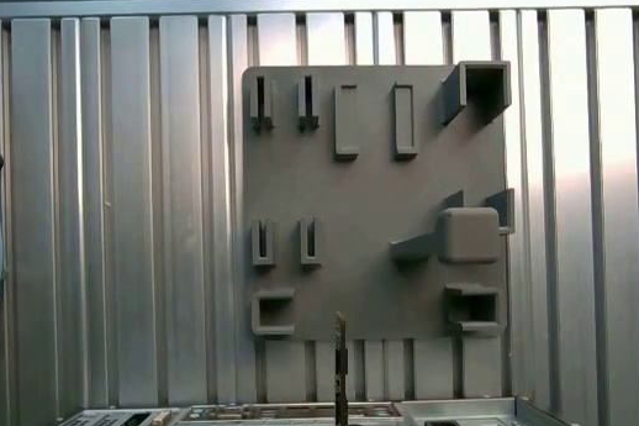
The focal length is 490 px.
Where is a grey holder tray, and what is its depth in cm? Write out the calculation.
Pixel: (379, 200)
Opposite edges: (374, 67), (381, 337)
Size in the image = sqrt((381 - 374)^2 + (337 - 67)^2) = 270 px
Real size ≈ 21.4 cm
Distance = focal length * real size / size in the image = 490 * 21.4 / 270 = 38.8 cm
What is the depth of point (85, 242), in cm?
38.7
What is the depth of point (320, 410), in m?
0.362
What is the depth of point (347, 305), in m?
0.386
